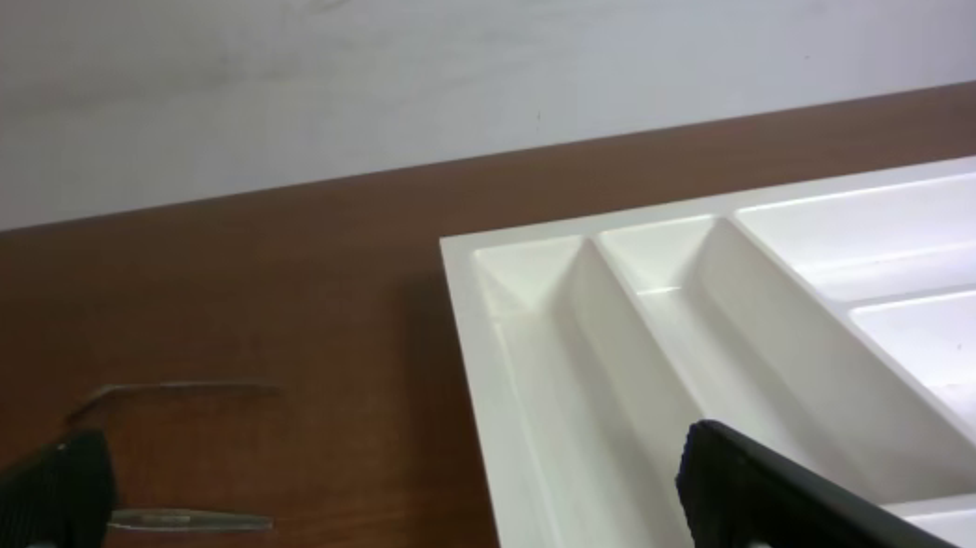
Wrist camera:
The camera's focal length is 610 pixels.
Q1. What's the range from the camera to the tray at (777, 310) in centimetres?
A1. Somewhere near 33.2 cm.

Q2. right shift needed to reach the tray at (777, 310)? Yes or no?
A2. Yes

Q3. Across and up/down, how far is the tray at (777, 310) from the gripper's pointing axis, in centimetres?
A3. Go 20.8 cm right and 10.7 cm down.

